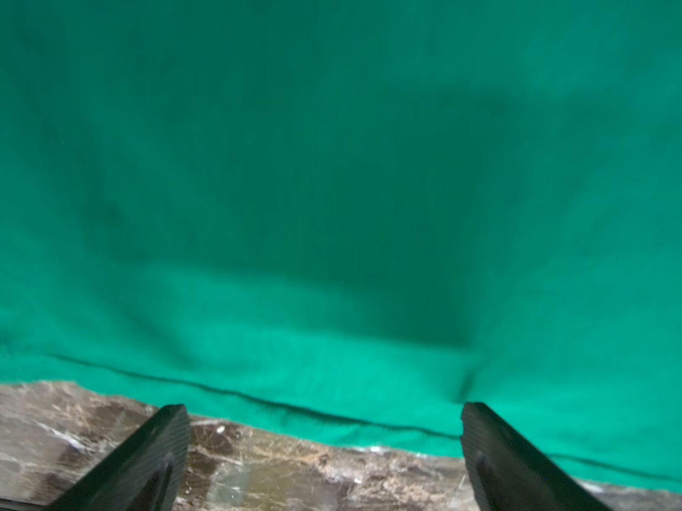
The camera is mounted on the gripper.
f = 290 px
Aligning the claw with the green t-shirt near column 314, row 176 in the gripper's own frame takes 2 millimetres to the left and 73 millimetres up.
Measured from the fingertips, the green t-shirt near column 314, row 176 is 73 millimetres away.
